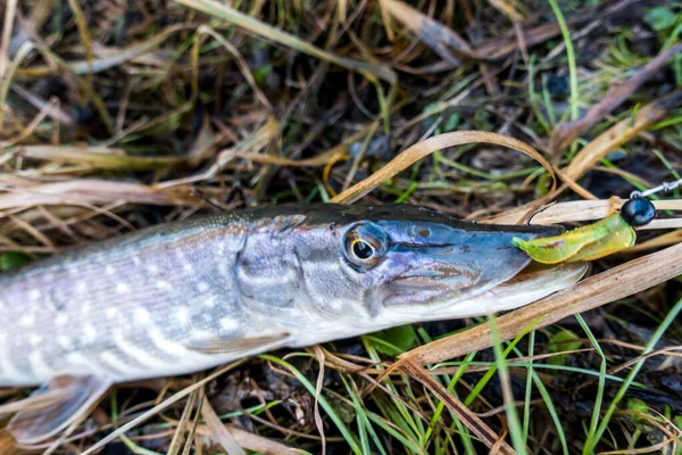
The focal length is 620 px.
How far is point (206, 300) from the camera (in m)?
0.252
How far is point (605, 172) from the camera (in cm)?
27.7
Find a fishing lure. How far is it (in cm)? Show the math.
Location: (596, 233)
Edge pixels: (532, 258), (680, 183)
Span in the image = √((680 − 532)² + (258 − 183)²) = 166 px
True span ≈ 5.0 cm
Distance from the camera = focal length × true span / span in the image = 620 × 5.0 / 166 = 18.7 cm
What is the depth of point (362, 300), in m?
0.223
